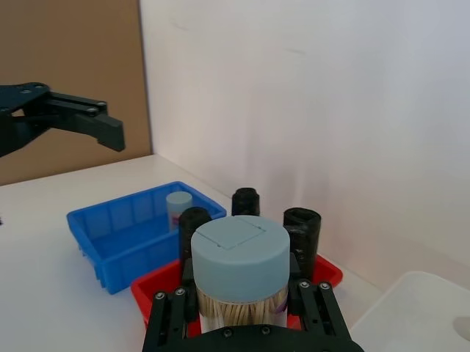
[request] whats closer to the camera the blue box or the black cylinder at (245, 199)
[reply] black cylinder
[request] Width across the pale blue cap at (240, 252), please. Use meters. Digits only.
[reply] 0.042
